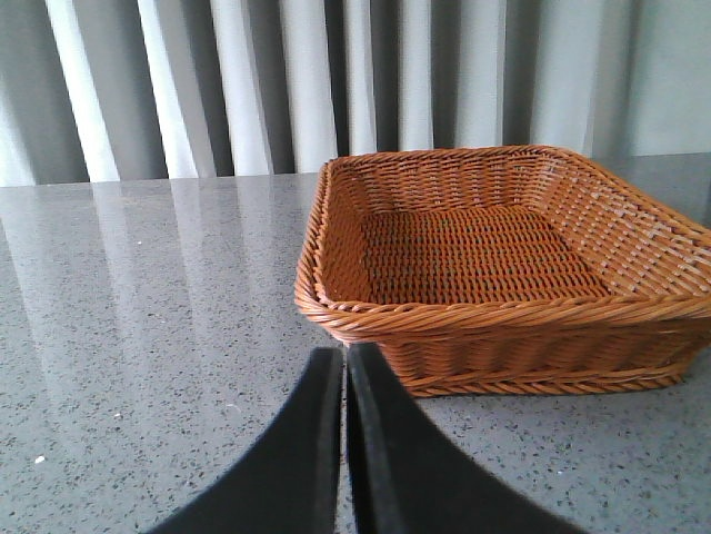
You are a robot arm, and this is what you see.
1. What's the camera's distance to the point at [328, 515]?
The distance between the lens and the point at [328, 515] is 0.068 m.
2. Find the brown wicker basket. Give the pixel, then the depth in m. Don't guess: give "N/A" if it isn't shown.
[500, 317], 0.258 m
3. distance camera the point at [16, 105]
In camera coordinates, the point at [16, 105] has a depth of 0.739 m.
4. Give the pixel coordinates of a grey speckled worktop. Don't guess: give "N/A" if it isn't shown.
[146, 335]
